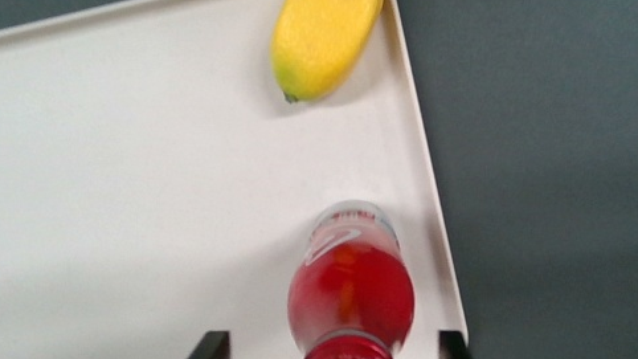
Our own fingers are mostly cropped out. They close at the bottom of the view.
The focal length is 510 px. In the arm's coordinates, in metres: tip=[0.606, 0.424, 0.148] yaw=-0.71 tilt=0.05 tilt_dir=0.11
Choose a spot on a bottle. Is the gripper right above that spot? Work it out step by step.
Bottle: at (351, 298)
Spot straight below the gripper: (327, 352)
Offset right in the image: about 0.008 m
Offset up in the image: about 0.004 m
Image right, in the arm's axes = (cos(yaw), sin(yaw)) = (cos(-0.71), sin(-0.71)) = (0.758, -0.652)
Image up, in the arm's axes = (-sin(yaw), cos(yaw)) = (0.652, 0.758)
Move = offset right * image right + offset up * image up = 0.008 * (0.758, -0.652) + 0.004 * (0.652, 0.758) = (0.009, -0.002) m
Goal = tip + move = (0.606, 0.424) + (0.009, -0.002) = (0.615, 0.422) m
Distance to move = sqrt(0.009^2 + (-0.002)^2) = 0.009 m
Lined up (within 0.02 m)? 0.009 < 0.02, so yes
